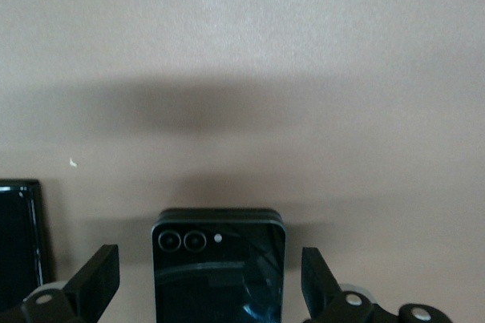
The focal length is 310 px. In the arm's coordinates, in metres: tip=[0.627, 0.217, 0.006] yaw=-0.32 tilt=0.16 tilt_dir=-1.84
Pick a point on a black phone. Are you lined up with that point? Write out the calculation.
Black phone: at (219, 266)
Where the gripper would land: (211, 253)
Gap right in the image ≈ 0.005 m
Gap up in the image ≈ -0.008 m
Image right, in the arm's axes = (cos(yaw), sin(yaw)) = (cos(-0.32), sin(-0.32)) = (0.949, -0.315)
Image up, in the arm's axes = (-sin(yaw), cos(yaw)) = (0.315, 0.949)
Move = gap right × image right + gap up × image up = 0.005 × (0.949, -0.315) + (-0.008) × (0.315, 0.949) = (0.002, -0.009) m
Goal = tip + move = (0.627, 0.217) + (0.002, -0.009) = (0.629, 0.208) m
Distance to move = √(0.002² + (-0.009)²) = 0.009 m
Lined up (within 0.02 m)? 0.009 < 0.02, so yes
